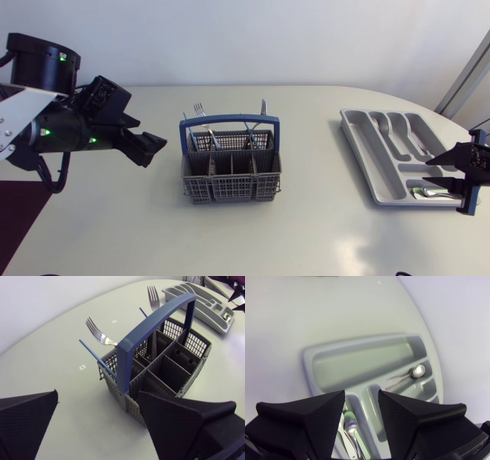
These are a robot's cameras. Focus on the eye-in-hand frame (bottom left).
Input: Distance of the basket at (167, 366) from camera < 100 mm? Write 1 for yes and 0 for no.
Output: 0
Input: Checking: how far is the basket at (167, 366) from the surface at (89, 370)? (in millimetres)
Output: Best guess: 218 mm.
Input: depth of the surface at (77, 327)
(in millimetres)
Output: 502 mm from the camera.
Input: From the camera's point of view, is the surface at (87, 448) or the surface at (35, 278) farther away?
Output: The farther one is the surface at (35, 278).
Input: Which is more close to camera, the surface at (14, 426) or the surface at (108, 391)?
Output: I'd say the surface at (14, 426).
Input: Give me the depth of the surface at (89, 370). (in millimetres)
Output: Its depth is about 376 mm.
Input: How far back from the lens is the surface at (108, 346)? (in millimetres)
Output: The depth is 426 mm.
